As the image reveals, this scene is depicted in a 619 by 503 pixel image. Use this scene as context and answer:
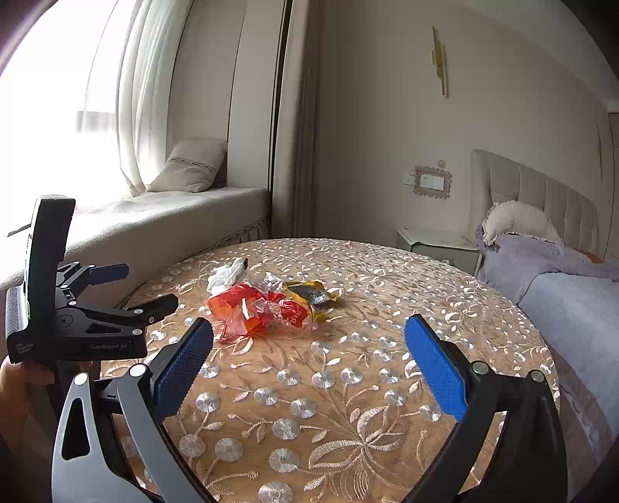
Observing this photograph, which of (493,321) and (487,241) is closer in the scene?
(493,321)

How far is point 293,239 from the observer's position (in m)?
0.711

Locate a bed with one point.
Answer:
(573, 302)

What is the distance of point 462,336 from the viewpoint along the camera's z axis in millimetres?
292

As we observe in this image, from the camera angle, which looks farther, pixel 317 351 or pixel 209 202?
pixel 209 202

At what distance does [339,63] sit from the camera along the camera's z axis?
119.4 centimetres

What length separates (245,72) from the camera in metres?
0.959

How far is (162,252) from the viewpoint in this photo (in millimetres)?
456

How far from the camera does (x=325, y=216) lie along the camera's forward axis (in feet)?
5.128

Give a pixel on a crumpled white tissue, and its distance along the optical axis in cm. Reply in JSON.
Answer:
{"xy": [226, 277], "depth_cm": 35.8}

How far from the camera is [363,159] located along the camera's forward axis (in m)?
1.410

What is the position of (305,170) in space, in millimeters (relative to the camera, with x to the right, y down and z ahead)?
(-18, -423, 1146)

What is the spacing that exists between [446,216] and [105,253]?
1.735 m

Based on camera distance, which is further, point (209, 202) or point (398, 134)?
point (398, 134)

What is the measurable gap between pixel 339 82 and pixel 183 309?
5.154ft

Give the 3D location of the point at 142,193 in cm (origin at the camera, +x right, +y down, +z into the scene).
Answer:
(-89.7, -33.1, 102.3)

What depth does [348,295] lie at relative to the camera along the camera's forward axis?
1.345 feet

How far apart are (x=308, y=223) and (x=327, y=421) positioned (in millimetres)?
1156

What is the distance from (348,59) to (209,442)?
5.995ft
